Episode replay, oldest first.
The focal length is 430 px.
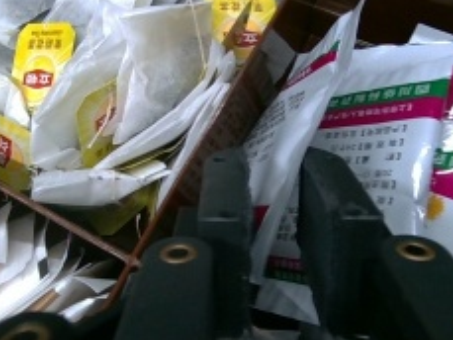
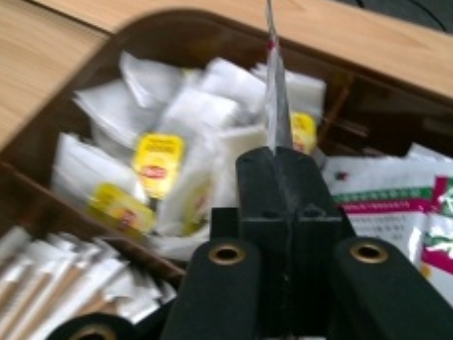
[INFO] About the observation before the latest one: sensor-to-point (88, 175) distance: 12.4 cm
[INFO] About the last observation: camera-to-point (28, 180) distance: 20.4 cm
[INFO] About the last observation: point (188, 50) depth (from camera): 25.1 cm
